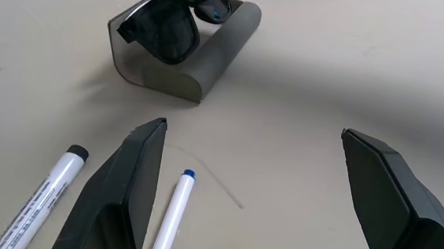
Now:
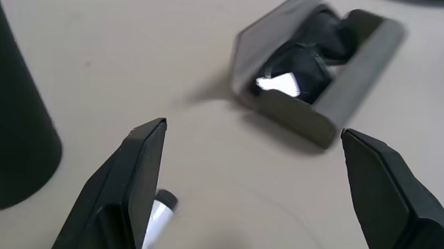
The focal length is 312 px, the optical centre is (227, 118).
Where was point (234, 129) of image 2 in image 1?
[127, 101]
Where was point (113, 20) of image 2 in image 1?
[18, 31]
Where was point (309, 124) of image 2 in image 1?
[182, 86]
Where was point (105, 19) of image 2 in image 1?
[10, 31]
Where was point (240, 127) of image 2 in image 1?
[132, 99]
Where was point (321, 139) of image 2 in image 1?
[194, 96]
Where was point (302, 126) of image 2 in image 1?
[178, 89]
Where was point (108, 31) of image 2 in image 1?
[13, 40]
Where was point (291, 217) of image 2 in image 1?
[170, 154]
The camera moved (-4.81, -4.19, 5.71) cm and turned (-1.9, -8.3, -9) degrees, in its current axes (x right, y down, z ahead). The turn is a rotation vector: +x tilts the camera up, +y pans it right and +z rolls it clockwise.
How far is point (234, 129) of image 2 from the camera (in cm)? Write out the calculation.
In image 1: (127, 101)
Lens distortion: small
Corrected for the turn = (127, 101) rotated by (1.9, 8.3, 9) degrees = (179, 80)
Parallax in x = 179 - 234 = -55 px
Pixels from centre = 179 - 227 = -48 px
Depth = (focal length * move right - pixels from centre * move ahead) / parallax = (312 * (-4.81) - (-48) * 5.71) / (-55) = (-1500.72 - (-274.08)) / (-55) = -1226.64 / (-55) = 22.3 cm
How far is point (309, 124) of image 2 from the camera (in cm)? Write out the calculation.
In image 1: (182, 86)
Lens distortion: small
Corrected for the turn = (182, 86) rotated by (1.9, 8.3, 9) degrees = (234, 73)
Parallax in x = 234 - 309 = -75 px
Pixels from centre = 234 - 227 = 7 px
Depth = (focal length * move right - pixels from centre * move ahead) / parallax = (312 * (-4.81) - 7 * 5.71) / (-75) = (-1500.72 - 39.97) / (-75) = -1540.69 / (-75) = 20.5 cm
